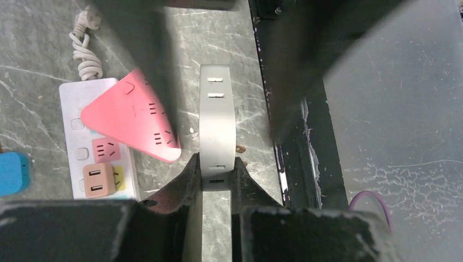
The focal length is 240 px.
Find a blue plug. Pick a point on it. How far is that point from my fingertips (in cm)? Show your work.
Where the fingertips would meet: at (221, 160), depth ≈ 14.9 cm
Blue plug: at (15, 179), depth ≈ 31.1 cm
Forward = object depth − fingertip depth = 31.1 − 14.9 = 16.2 cm
Right of the fingertips ≈ -28.2 cm
Down from the fingertips ≈ 4.6 cm
Total distance = √(forward² + right² + down²) = √(16.2² + (-28.2)² + 4.6²) = 32.8 cm
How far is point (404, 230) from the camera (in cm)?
43.5
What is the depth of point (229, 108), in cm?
11.1
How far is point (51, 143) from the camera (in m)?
0.340
